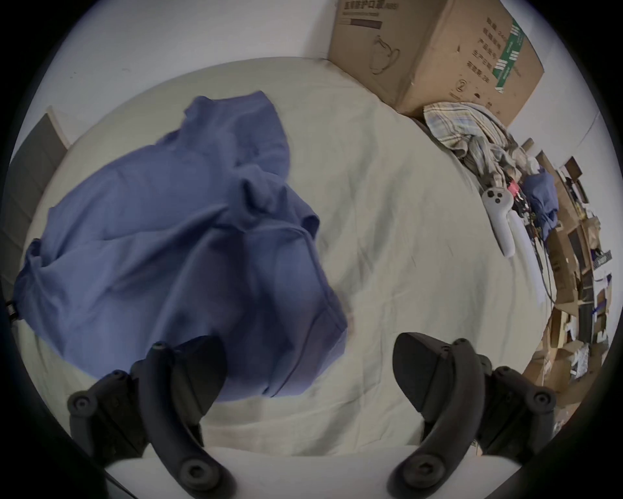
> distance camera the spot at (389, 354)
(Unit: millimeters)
Somewhere near 128 mm.
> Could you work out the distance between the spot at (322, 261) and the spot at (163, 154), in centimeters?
About 25.4 cm.
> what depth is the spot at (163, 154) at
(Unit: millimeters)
Depth: 175 mm.
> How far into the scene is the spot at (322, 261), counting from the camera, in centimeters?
15.3 cm or so.
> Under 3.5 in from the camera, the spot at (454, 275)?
no
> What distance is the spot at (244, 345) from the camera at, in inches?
The camera is 4.2 in from the spot at (244, 345).
